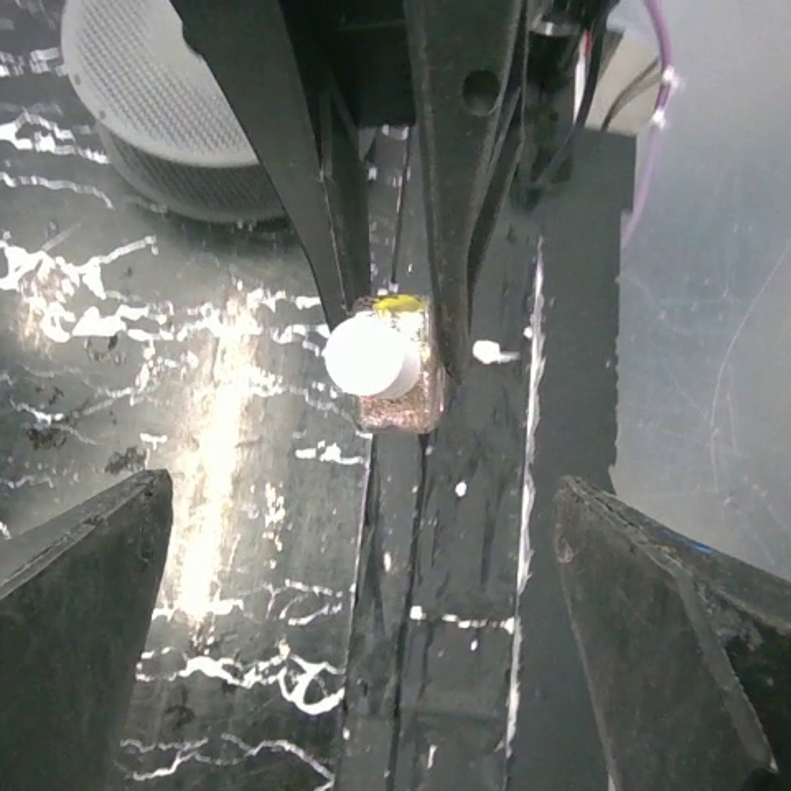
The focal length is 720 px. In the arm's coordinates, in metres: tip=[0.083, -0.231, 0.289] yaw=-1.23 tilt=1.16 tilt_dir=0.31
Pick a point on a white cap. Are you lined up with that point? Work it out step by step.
White cap: pixel (369, 355)
Where the gripper would land if it went straight down: (331, 567)
Gap right in the image: about 0.002 m
Gap up in the image: about 0.023 m
Image right, in the arm's axes = (cos(yaw), sin(yaw)) = (cos(-1.23), sin(-1.23)) = (0.334, -0.942)
Image up, in the arm's axes = (-sin(yaw), cos(yaw)) = (0.942, 0.334)
Move = gap right * image right + gap up * image up = 0.002 * (0.334, -0.942) + 0.023 * (0.942, 0.334) = (0.022, 0.006) m
New position = tip + move = (0.083, -0.231) + (0.022, 0.006) = (0.105, -0.225) m
Length of the move = sqrt(0.022^2 + 0.006^2) = 0.023 m
Lined up (within 0.02 m)? 0.023 >= 0.02, so no
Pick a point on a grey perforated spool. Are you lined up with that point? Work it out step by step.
Grey perforated spool: pixel (180, 152)
Where the gripper would land if it went straight down: (331, 567)
Gap right in the image: about -0.092 m
Gap up in the image: about 0.227 m
Image right, in the arm's axes = (cos(yaw), sin(yaw)) = (cos(-1.23), sin(-1.23)) = (0.334, -0.942)
Image up, in the arm's axes = (-sin(yaw), cos(yaw)) = (0.942, 0.334)
Move = gap right * image right + gap up * image up = -0.092 * (0.334, -0.942) + 0.227 * (0.942, 0.334) = (0.183, 0.162) m
New position = tip + move = (0.083, -0.231) + (0.183, 0.162) = (0.266, -0.069) m
Length of the move = sqrt(0.183^2 + 0.162^2) = 0.244 m
Lined up (within 0.02 m)? 0.244 >= 0.02, so no
